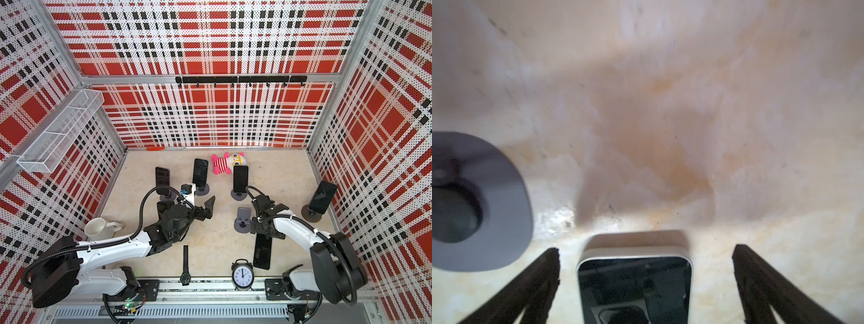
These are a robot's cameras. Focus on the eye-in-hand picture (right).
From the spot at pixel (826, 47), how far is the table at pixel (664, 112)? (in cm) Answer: Somewhere around 8.9 centimeters.
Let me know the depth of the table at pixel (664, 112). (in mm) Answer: I'd say 96 millimeters.
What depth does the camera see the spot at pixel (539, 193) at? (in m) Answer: It's about 0.104 meters away.
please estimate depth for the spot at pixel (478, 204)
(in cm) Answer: Close to 10.2 centimeters.
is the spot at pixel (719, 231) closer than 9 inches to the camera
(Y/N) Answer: Y
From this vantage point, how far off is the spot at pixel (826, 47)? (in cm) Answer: Somewhere near 9.2 centimeters.
